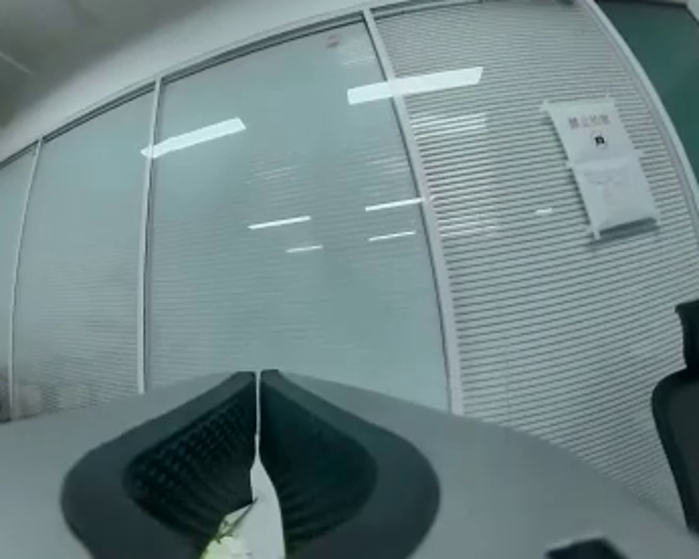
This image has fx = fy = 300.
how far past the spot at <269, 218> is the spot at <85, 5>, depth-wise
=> Around 16.4 centimeters
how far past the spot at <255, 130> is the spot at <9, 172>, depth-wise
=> Around 18.9 centimeters
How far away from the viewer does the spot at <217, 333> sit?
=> Around 101.5 centimeters
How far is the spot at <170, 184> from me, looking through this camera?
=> Around 110.8 centimeters
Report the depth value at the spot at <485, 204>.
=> Around 99.3 centimeters
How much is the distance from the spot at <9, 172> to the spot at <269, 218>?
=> Around 233.0 centimeters
